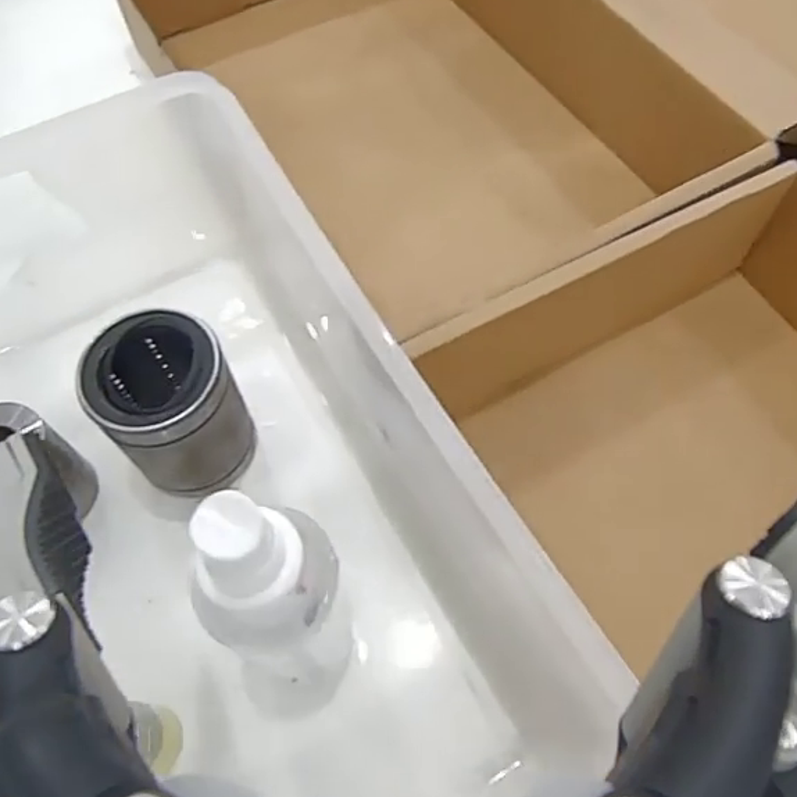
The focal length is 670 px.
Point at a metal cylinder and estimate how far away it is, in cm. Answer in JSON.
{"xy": [195, 400], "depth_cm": 23.1}
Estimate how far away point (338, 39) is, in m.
0.42
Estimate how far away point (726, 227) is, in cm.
29.1
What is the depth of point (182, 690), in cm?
25.4
